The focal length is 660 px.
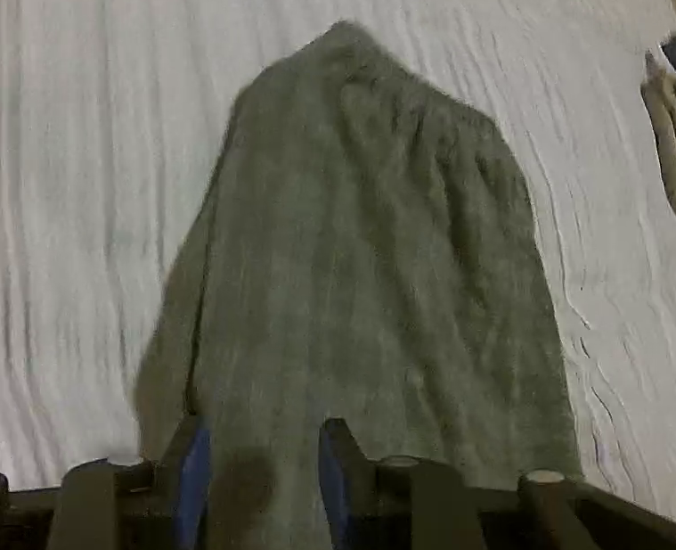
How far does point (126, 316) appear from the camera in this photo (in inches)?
6.93

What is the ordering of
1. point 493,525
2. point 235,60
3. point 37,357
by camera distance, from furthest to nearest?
1. point 235,60
2. point 37,357
3. point 493,525

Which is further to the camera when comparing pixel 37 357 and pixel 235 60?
pixel 235 60

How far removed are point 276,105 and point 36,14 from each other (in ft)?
0.30

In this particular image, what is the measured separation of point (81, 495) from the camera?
8.5 centimetres

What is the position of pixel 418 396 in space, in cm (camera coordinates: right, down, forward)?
(2.5, 3.7, 19.7)

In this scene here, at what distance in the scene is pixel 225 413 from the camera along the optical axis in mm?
168

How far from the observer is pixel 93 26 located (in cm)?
21.0

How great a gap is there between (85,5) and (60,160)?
0.07 meters

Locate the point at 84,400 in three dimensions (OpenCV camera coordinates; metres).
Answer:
(-0.066, 0.033, 0.160)

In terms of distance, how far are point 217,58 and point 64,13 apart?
60 millimetres

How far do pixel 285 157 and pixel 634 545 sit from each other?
16.8cm

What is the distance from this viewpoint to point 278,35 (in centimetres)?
25.9

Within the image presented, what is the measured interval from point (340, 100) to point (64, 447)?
0.514 ft

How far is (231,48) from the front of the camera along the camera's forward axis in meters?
0.24

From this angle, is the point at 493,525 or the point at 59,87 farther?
the point at 59,87

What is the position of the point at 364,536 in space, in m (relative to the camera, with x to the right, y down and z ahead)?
(0.005, 0.040, 0.095)

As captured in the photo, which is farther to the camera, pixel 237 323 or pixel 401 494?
pixel 237 323

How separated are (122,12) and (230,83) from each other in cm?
4.9

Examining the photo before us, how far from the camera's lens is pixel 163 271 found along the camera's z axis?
0.617 feet

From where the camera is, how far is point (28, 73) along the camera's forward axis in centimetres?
18.8

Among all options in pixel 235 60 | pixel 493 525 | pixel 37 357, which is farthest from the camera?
pixel 235 60

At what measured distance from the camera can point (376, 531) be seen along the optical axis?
0.310 feet
